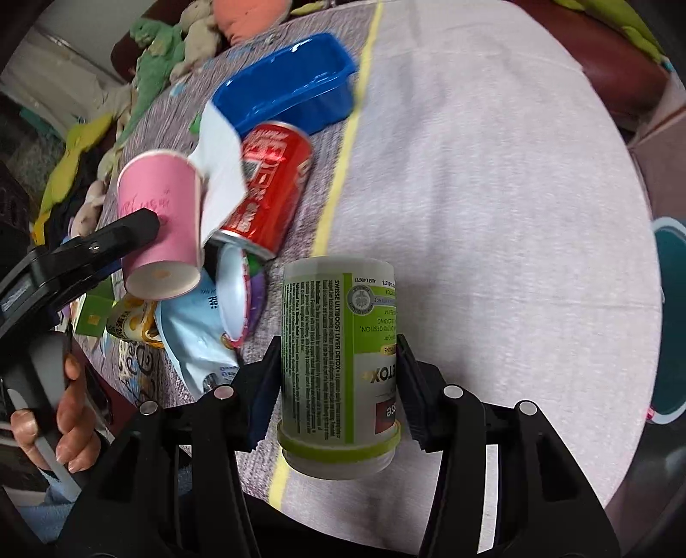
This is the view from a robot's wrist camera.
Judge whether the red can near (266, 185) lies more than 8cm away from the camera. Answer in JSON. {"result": true}
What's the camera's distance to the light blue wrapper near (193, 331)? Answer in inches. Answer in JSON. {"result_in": 6.5}
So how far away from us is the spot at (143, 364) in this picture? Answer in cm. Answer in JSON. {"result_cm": 23.2}
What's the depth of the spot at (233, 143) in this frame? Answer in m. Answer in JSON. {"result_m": 0.157}
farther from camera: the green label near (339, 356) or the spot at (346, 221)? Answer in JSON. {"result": "spot at (346, 221)"}
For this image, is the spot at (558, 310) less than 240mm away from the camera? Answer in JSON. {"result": true}
